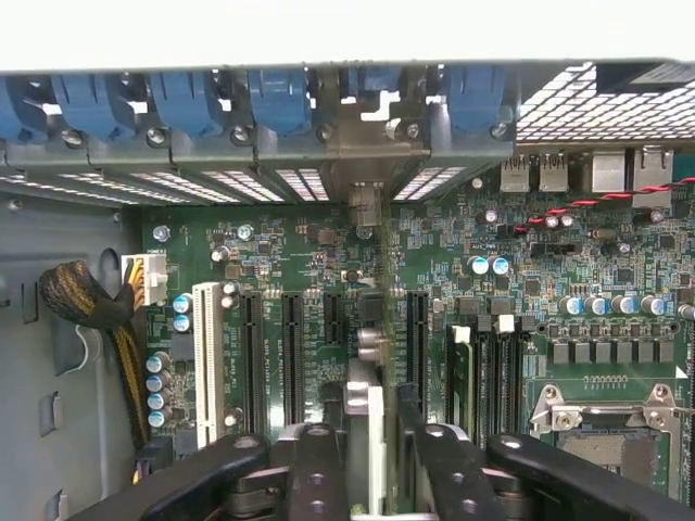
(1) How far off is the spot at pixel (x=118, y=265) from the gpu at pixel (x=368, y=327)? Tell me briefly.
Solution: The gpu at pixel (x=368, y=327) and the spot at pixel (x=118, y=265) sit about 12.8cm from each other.
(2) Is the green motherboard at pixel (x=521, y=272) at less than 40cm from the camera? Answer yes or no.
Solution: yes
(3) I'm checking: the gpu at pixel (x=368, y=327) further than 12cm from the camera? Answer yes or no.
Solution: yes
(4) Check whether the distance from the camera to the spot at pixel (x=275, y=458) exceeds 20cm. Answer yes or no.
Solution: no
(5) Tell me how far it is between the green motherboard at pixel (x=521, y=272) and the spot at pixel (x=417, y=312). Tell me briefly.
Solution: Straight-line distance, the green motherboard at pixel (x=521, y=272) to the spot at pixel (x=417, y=312): 5.6cm.
